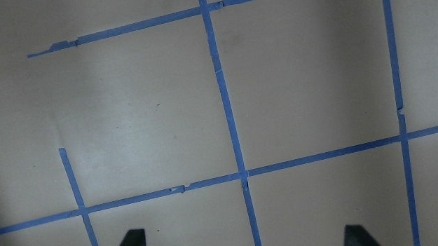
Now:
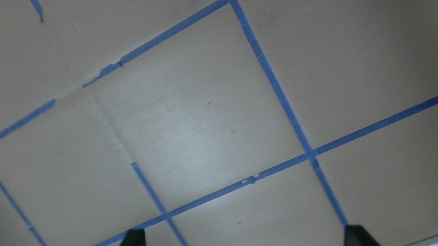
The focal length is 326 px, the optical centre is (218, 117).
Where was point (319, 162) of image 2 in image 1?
[248, 184]
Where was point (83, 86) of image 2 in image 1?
[27, 55]
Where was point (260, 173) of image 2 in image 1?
[191, 184]
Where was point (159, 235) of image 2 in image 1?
[71, 231]
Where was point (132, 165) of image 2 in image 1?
[60, 150]
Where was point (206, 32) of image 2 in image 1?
[172, 35]
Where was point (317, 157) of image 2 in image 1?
[248, 178]
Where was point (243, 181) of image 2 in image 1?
[172, 189]
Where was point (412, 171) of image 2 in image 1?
[328, 208]
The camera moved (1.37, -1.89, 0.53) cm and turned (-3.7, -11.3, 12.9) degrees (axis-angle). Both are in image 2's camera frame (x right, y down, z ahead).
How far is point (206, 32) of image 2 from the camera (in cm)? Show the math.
In image 1: (172, 35)
Lens distortion: small
With the camera's turn undone = (172, 35) rotated by (3.7, 11.3, -12.9) degrees = (216, 19)
Disparity in y = 19 - 32 = -13 px
Pixels from centre = 19 - 117 = -98 px
Depth = (focal length * move down - pixels from centre * move ahead) / disparity = (326 * (-1.89) - (-98) * 0.53) / (-13) = (-616.14 - (-51.94)) / (-13) = -564.2 / (-13) = 43.4 cm
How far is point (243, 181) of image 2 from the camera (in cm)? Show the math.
In image 1: (172, 189)
Lens distortion: small
With the camera's turn undone = (172, 189) rotated by (3.7, 11.3, -12.9) degrees = (251, 168)
Disparity in y = 168 - 181 = -13 px
Pixels from centre = 168 - 117 = 51 px
Depth = (focal length * move down - pixels from centre * move ahead) / disparity = (326 * (-1.89) - 51 * 0.53) / (-13) = (-616.14 - 27.03) / (-13) = -643.17 / (-13) = 49.5 cm
